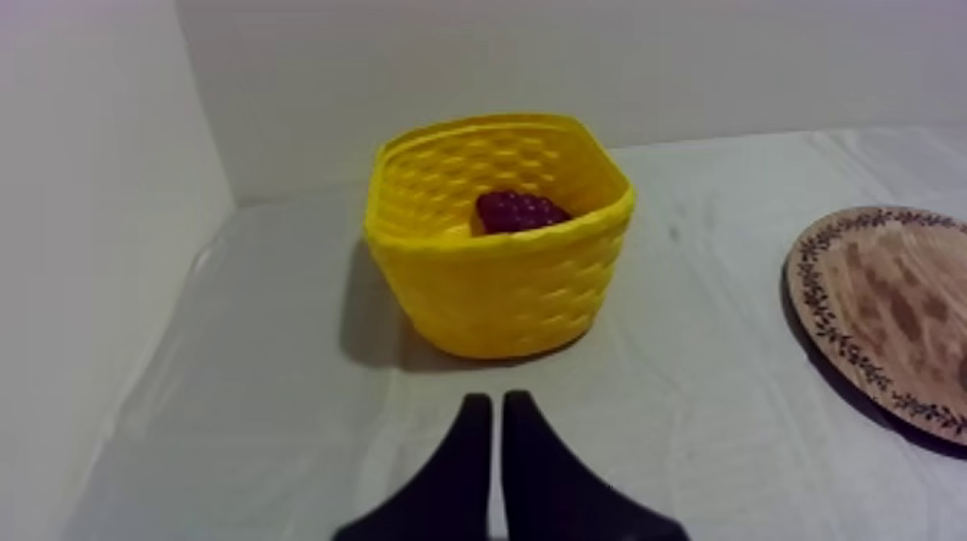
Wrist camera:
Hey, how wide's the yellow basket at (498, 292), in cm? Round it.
17 centimetres

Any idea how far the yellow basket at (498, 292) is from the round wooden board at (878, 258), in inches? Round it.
14 inches

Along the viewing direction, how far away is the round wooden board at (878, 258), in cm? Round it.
42 centimetres

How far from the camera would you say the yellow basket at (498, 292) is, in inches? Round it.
14 inches

